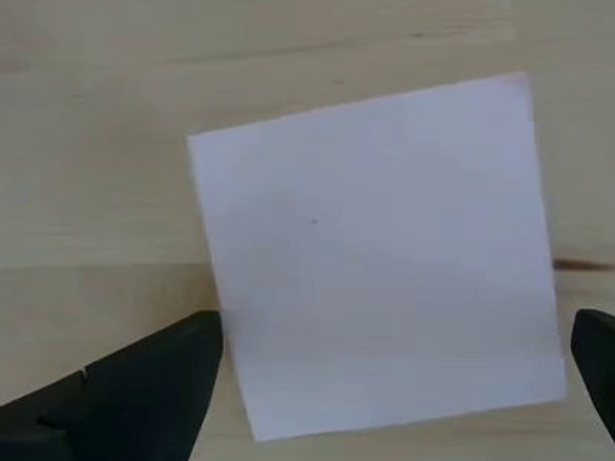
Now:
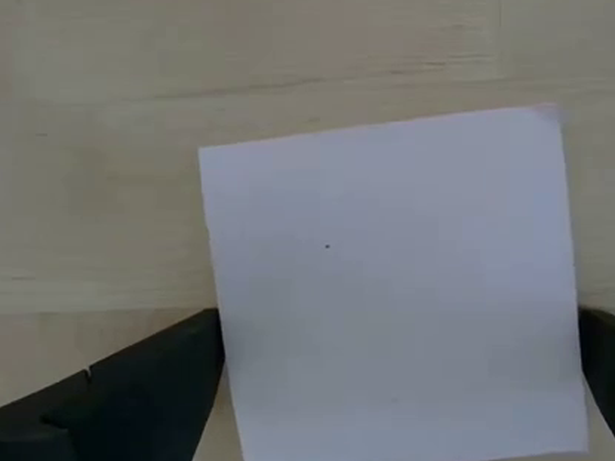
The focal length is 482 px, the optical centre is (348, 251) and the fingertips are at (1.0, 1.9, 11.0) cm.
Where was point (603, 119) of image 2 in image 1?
[607, 83]
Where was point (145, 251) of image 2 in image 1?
[168, 214]
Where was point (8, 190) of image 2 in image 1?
[42, 150]
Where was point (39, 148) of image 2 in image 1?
[70, 111]
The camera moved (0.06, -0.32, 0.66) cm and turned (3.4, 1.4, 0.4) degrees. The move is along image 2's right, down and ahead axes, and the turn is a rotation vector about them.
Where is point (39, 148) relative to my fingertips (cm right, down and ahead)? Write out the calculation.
Match in image 1: (70, 111)
Lens distortion: small
Without the rotation = (70, 111) rotated by (-3.4, -1.4, -0.4) degrees = (58, 142)
Parallax in x = 58 - 39 = 19 px
Pixels from centre = 58 - 348 = -290 px
Depth = (focal length · move right - pixels from centre · move ahead) / parallax = (482 · 0.06 - (-290) · 0.66) / 19 = (28.92 - (-191.4)) / 19 = 220.32 / 19 = 11.6 cm
Right of the camera = (x - centre x) · depth / focal length = (39 - 348) · 11.6 / 482 = -7.4 cm
Down from the camera = (y - centre y) · depth / focal length = (148 - 251) · 11.6 / 482 = -2.5 cm
Offset = (right, down, depth) - fingertips = (-7.4, -2.5, 11.6) - (1.0, 1.9, 11.0) = (-8.4, -4.4, 0.6) cm
Would closing now pinch that exact spot? no
